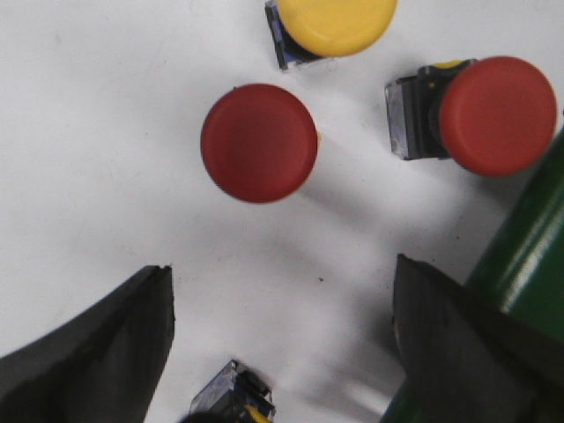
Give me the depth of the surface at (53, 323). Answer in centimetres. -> around 22.0 cm
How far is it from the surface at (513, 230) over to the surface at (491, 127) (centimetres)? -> around 4.4 cm
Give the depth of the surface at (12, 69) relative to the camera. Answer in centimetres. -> around 20.0 cm
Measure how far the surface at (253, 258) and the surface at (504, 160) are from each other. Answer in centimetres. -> around 12.6 cm
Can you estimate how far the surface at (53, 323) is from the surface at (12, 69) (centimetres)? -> around 12.5 cm
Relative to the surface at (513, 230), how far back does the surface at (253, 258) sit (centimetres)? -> around 6.0 cm
